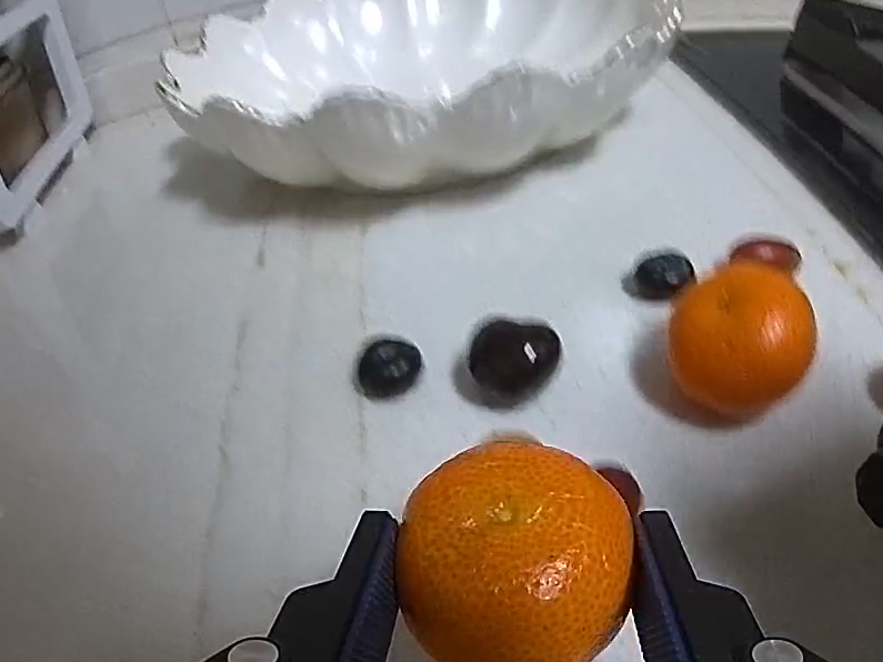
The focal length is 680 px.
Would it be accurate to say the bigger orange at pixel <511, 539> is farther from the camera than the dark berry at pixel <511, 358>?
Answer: no
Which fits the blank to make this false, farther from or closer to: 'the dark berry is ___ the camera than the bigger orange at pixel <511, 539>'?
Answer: closer to
